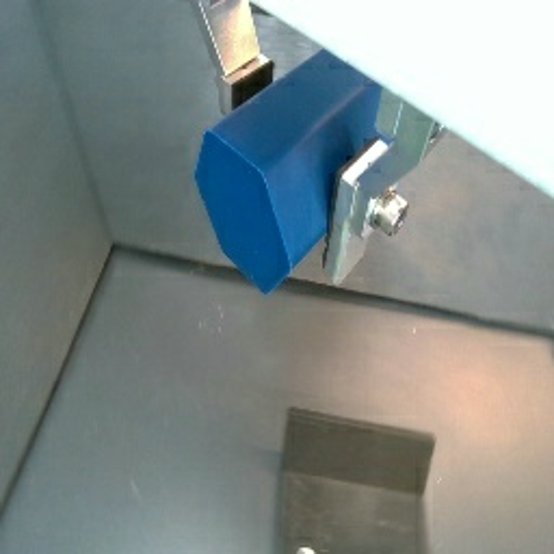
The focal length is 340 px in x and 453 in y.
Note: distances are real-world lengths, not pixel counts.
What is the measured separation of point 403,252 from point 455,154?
92 millimetres

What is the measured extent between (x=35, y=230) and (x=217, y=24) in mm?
256

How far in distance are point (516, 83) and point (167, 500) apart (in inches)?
11.32

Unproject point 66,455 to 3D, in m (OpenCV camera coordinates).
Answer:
(-0.166, 0.107, 0.273)

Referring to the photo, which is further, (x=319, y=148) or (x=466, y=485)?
(x=466, y=485)

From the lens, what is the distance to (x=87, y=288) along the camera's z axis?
0.33 m

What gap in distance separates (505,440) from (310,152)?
0.32 m

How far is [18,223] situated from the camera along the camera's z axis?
29.0 centimetres

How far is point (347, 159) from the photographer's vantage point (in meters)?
0.13

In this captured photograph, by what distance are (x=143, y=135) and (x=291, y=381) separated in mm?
242

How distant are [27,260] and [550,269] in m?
0.52

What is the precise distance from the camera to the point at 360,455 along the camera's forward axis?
273 millimetres

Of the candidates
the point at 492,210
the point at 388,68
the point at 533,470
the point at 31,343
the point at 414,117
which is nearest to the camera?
the point at 388,68

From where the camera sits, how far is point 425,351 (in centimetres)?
34.9

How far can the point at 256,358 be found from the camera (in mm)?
329

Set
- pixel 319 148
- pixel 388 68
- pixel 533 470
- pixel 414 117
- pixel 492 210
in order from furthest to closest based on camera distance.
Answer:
pixel 492 210 > pixel 533 470 > pixel 319 148 > pixel 414 117 > pixel 388 68

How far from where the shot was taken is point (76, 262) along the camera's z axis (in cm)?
32.7

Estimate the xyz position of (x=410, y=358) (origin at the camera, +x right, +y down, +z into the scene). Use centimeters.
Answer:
(14.2, 6.0, 34.4)

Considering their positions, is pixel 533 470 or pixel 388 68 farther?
pixel 533 470

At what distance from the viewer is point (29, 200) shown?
301mm

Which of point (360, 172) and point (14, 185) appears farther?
point (14, 185)

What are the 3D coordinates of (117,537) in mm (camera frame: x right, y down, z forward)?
(-114, 145, 251)

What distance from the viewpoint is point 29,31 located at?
0.33m
